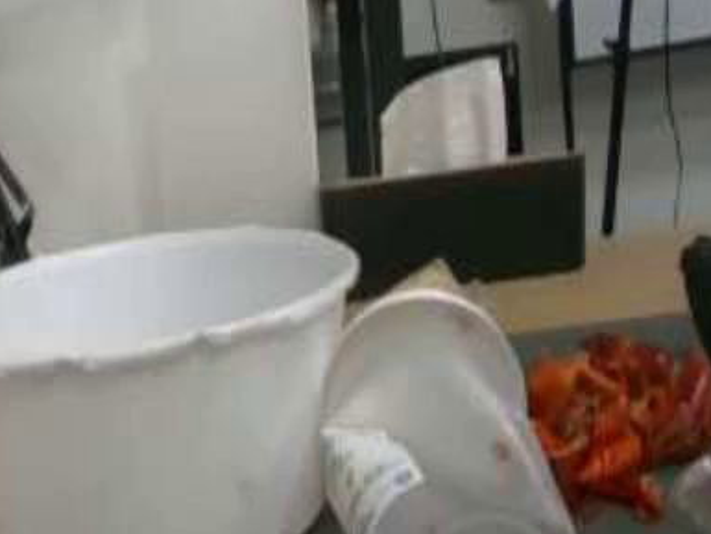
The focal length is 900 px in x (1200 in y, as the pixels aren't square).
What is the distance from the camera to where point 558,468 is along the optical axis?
42.9 cm

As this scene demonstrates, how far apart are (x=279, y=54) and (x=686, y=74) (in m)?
2.451

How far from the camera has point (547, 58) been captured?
2.731 meters

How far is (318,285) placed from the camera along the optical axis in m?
0.476

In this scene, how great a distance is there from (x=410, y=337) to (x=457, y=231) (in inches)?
16.42

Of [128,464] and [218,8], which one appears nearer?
[128,464]

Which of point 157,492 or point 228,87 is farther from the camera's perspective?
point 228,87

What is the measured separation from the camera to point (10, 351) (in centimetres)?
48.2

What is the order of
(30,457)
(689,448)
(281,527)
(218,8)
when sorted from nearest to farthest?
(30,457), (281,527), (689,448), (218,8)

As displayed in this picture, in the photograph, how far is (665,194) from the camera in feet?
9.986

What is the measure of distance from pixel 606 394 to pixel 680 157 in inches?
107.41

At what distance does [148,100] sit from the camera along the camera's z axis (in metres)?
0.832

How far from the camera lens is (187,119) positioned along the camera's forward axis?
0.816 metres

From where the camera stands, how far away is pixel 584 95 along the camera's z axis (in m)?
2.816

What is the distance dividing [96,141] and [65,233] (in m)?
0.077

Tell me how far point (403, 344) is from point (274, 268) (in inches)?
5.84

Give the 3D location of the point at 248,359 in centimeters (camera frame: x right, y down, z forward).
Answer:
(-4.3, 2.8, 35.8)

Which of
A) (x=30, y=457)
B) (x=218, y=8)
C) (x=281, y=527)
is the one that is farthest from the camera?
(x=218, y=8)

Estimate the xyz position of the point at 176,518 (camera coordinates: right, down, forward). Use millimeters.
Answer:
(-73, 76, 359)

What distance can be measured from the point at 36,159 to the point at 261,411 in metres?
0.572

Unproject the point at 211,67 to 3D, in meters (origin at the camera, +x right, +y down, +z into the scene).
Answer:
(-0.132, -0.136, 0.806)

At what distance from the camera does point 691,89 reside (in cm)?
299.1

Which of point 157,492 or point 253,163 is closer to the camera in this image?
point 157,492
